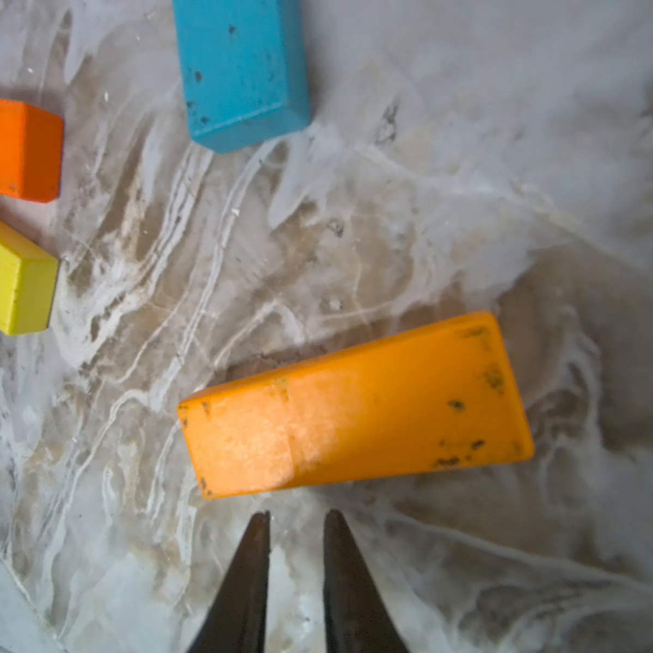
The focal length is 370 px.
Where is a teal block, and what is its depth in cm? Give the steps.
Position in the image: (241, 48)
Edge pixels: (182, 78), (305, 64)
Span in the image = √((305 − 182)² + (78 − 64)²) = 124 px
Actual span ≈ 3.1 cm
Depth = focal length × actual span / span in the image = 370 × 3.1 / 124 = 9.2 cm
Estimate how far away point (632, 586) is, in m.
0.080
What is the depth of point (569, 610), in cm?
8.6
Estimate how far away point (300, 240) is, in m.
0.101
